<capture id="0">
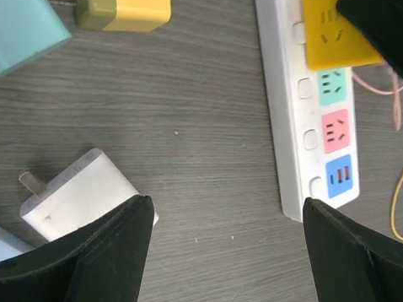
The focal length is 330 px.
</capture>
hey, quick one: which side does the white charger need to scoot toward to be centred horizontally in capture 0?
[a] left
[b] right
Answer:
[b]
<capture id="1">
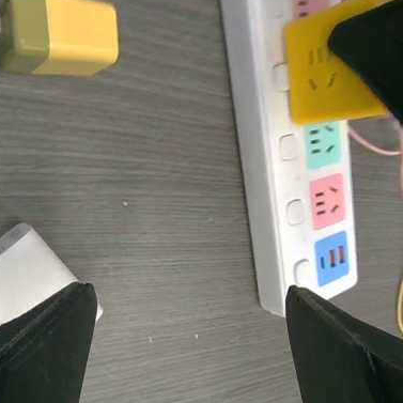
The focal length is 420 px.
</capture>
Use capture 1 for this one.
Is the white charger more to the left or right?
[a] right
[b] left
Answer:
[b]
